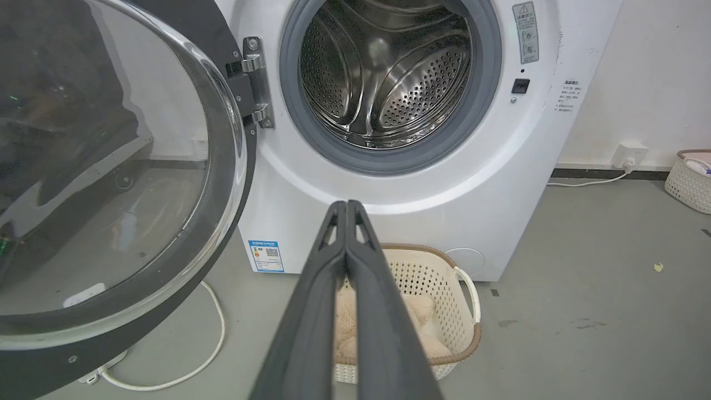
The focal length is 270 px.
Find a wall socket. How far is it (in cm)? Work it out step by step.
Location: (633, 150)
Opposite edges: (616, 149), (641, 162)
Size in the image = √((641 − 616)² + (162 − 149)²) = 28 px
Real size ≈ 10.8 cm
Distance = focal length × real size / size in the image = 270 × 10.8 / 28 = 104.1 cm
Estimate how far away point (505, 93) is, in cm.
42.1
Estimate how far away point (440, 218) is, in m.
0.545
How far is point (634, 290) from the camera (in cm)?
65.8
